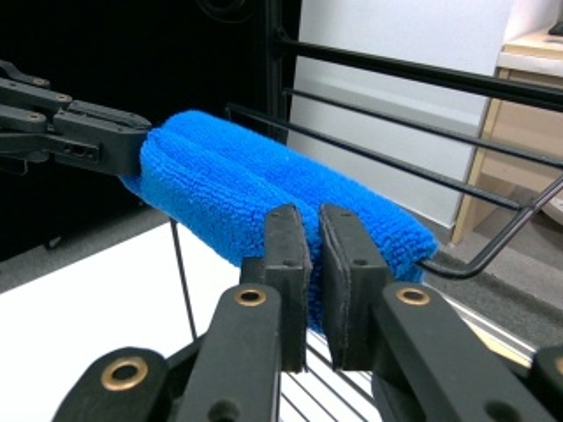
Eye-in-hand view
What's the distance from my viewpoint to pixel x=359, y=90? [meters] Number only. 1.531
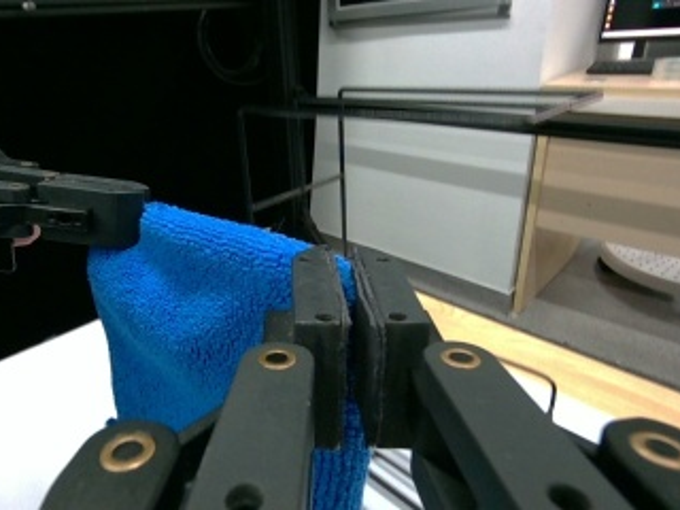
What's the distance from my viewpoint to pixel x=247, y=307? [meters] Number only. 0.133
